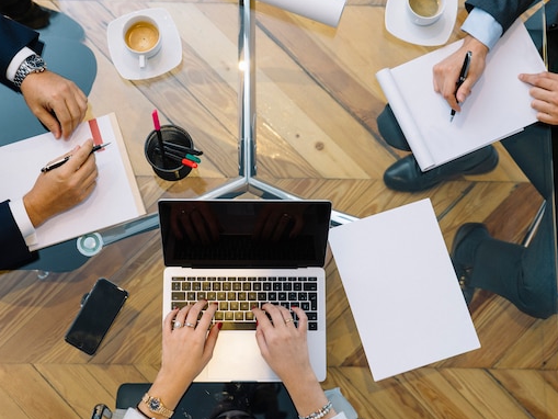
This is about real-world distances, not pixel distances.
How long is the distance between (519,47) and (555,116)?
0.18m

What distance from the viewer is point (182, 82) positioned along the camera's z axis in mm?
1243

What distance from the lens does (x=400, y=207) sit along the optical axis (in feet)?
3.97

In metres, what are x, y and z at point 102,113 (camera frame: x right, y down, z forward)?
(-0.40, -0.22, 1.22)

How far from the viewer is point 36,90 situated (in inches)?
46.7

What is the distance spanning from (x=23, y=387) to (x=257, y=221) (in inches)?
24.4

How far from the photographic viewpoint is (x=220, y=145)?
4.04 feet

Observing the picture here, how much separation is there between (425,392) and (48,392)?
2.65ft

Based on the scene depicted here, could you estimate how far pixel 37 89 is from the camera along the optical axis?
46.7 inches

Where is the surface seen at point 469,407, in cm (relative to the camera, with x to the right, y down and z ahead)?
(41, 43, 119)

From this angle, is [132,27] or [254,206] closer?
[254,206]

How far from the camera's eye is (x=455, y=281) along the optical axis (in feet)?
3.89

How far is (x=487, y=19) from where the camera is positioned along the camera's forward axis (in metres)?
1.21

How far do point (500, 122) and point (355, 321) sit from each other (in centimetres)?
55

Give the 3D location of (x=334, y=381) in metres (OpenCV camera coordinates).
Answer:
(0.12, 0.37, 1.17)

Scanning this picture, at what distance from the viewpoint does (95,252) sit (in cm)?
118

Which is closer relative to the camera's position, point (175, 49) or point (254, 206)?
point (254, 206)

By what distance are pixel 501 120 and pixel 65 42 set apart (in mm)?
1017

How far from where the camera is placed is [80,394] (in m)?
1.15

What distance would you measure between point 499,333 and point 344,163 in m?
0.50
